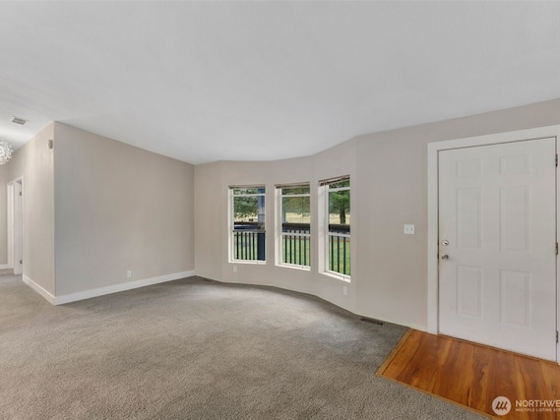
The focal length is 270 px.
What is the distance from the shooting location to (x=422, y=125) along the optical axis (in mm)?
3164

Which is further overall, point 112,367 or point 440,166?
point 440,166

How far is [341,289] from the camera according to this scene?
3926 millimetres

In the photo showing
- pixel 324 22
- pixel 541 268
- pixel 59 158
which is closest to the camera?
pixel 324 22

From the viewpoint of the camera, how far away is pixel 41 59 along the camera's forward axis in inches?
95.8

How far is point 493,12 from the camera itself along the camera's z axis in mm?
1653

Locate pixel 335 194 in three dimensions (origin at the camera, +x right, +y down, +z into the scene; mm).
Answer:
(839, -245, 4251)

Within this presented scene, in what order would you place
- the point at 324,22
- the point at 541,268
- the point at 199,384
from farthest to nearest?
the point at 541,268 > the point at 199,384 > the point at 324,22

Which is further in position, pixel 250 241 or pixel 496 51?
pixel 250 241

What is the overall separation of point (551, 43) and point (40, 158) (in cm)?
625

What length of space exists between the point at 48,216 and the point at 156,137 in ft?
6.67

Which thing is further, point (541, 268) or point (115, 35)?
point (541, 268)

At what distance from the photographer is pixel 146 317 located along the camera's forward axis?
11.4 feet

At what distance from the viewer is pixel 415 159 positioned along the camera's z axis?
321 centimetres

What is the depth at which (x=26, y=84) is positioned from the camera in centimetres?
288

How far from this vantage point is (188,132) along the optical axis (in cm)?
396

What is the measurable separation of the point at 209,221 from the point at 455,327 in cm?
428

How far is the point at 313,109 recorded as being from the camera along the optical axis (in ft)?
9.76

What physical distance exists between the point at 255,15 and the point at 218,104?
1384mm

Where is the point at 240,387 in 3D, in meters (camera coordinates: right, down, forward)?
(-0.31, 1.37, 2.10)

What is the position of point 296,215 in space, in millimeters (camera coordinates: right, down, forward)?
(285, 102, 4847)

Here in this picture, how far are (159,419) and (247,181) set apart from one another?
3.91 meters

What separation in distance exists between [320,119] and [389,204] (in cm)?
131
